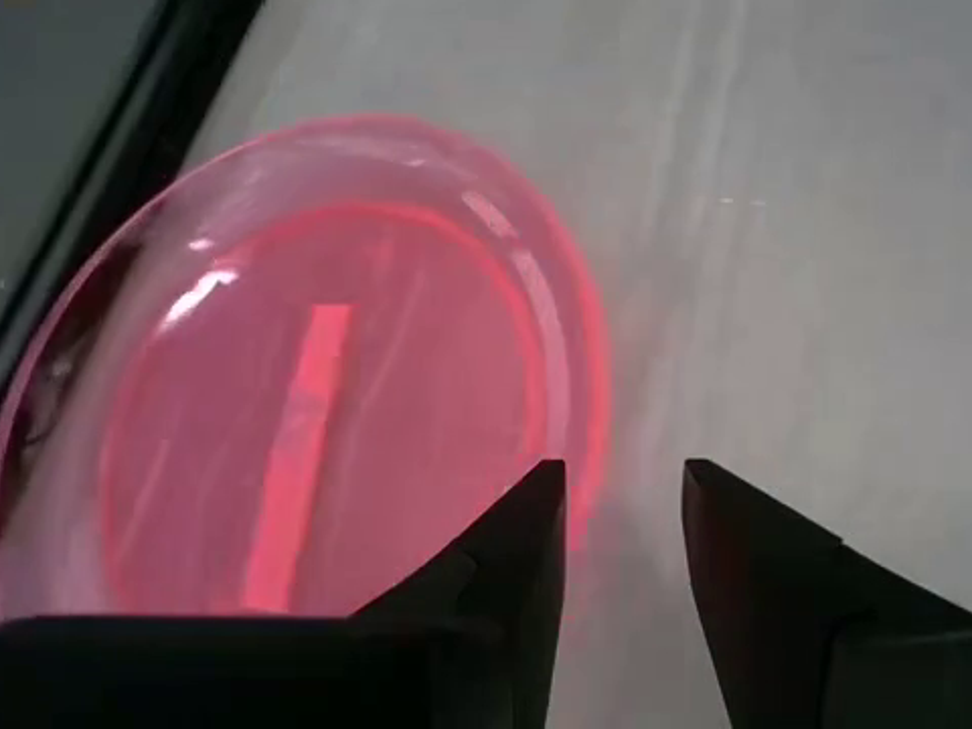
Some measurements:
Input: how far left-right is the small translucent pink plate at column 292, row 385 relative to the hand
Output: Measured left/right from the fingertips, the small translucent pink plate at column 292, row 385 sits 7.9 centimeters left.
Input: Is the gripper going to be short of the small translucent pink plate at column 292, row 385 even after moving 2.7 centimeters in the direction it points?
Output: yep
